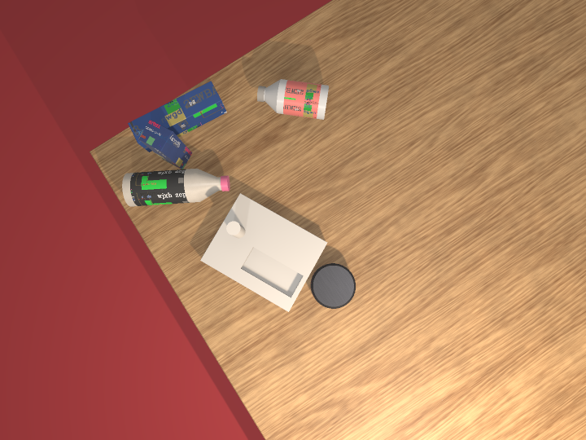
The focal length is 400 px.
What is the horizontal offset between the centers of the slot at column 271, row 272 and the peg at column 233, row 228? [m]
0.101 meters
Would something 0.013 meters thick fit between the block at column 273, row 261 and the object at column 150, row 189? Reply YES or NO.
YES
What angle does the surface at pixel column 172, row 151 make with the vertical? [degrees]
0 degrees
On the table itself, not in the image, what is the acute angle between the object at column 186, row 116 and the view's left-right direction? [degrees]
28 degrees
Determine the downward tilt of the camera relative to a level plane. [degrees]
83 degrees
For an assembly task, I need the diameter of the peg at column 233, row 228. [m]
0.025 meters
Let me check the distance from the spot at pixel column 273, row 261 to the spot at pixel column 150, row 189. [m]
0.270 meters
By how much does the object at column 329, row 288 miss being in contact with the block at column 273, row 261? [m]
0.007 meters
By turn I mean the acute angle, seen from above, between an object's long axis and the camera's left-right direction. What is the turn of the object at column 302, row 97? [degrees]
9 degrees
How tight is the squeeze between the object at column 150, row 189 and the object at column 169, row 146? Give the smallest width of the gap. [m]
0.009 meters
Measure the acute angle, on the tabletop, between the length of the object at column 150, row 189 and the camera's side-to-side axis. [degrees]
4 degrees
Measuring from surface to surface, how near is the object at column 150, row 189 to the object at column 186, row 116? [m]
0.051 meters
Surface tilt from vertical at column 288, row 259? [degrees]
90 degrees
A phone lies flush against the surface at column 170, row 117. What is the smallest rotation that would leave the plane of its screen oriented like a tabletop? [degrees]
0 degrees
